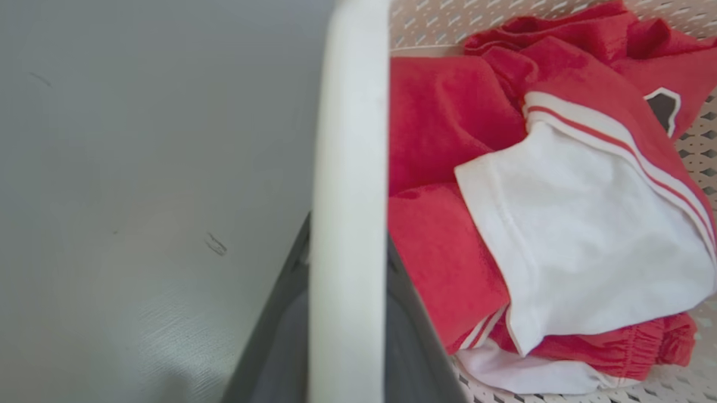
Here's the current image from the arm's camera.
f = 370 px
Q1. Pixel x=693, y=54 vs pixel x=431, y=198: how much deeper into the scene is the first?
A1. 3.8 centimetres

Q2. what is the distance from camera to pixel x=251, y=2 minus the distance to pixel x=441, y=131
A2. 12.8 centimetres

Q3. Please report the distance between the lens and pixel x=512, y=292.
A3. 14.4 centimetres

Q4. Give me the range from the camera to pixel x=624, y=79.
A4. 15.7 centimetres

